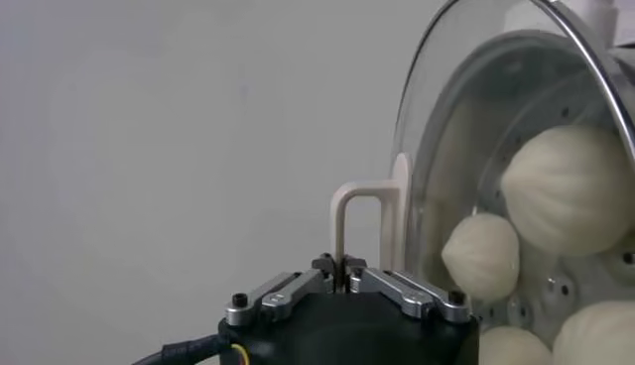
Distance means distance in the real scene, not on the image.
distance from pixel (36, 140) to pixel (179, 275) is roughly 33 centimeters
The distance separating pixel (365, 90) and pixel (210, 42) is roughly 26 centimeters.
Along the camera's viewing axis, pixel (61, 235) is 55 centimeters out.
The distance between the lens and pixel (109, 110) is 53 centimeters.
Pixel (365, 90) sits 53 centimeters from the camera.
